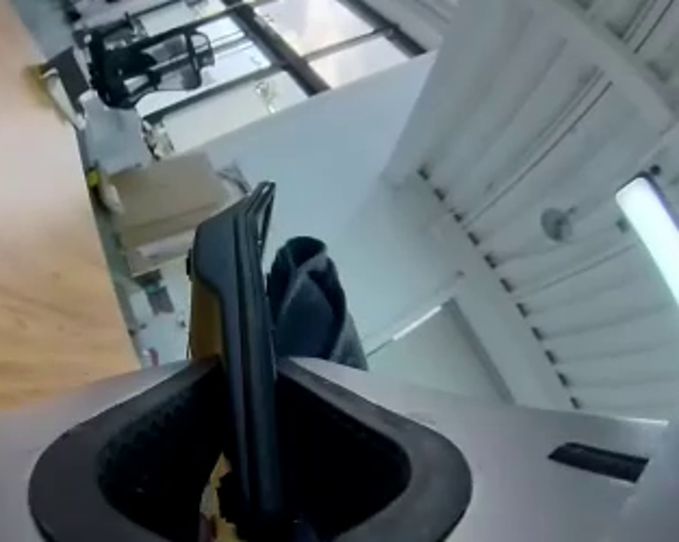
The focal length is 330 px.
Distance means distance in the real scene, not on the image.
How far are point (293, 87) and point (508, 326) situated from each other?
3.459 metres

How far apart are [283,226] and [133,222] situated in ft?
4.086

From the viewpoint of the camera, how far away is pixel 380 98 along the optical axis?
3370 millimetres

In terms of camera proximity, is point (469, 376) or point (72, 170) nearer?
point (72, 170)

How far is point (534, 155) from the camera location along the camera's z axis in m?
2.002

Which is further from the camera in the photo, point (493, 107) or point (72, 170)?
point (493, 107)

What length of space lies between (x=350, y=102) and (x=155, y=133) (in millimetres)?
2235

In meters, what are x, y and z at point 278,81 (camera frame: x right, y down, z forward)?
(-0.669, -2.397, 3.667)

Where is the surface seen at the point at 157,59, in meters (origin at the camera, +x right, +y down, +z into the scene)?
(-1.114, -1.352, 1.581)

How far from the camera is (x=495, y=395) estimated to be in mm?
3026

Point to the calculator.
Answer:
[241, 343]

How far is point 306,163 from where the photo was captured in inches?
117.20

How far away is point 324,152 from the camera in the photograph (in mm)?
3045

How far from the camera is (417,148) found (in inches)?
104.55

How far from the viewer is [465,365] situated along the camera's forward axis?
3.031 meters

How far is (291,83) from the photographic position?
368.9cm

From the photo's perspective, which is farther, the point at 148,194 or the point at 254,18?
the point at 254,18

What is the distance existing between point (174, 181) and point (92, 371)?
8.248ft
